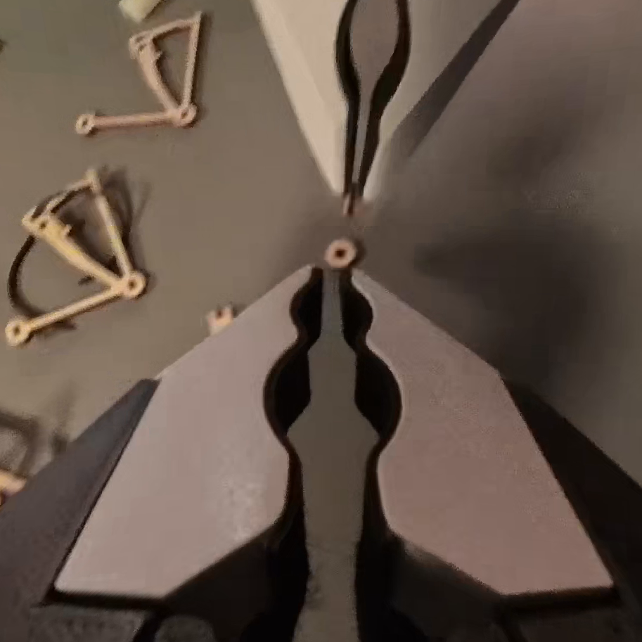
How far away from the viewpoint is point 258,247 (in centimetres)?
18.3

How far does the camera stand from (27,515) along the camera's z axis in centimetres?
7.3

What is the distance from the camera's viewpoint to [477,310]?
16.4 cm

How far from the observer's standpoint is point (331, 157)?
136mm

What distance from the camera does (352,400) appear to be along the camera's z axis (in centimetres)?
16.1

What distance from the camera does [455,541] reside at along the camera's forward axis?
0.069m

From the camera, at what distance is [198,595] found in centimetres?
6.4

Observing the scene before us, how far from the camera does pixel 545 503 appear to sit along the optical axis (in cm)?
7.3

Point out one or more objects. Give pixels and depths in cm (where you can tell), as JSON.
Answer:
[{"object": "grey table", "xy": [613, 314], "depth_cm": 15.7}, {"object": "tiny wooden ring", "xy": [339, 252]}]
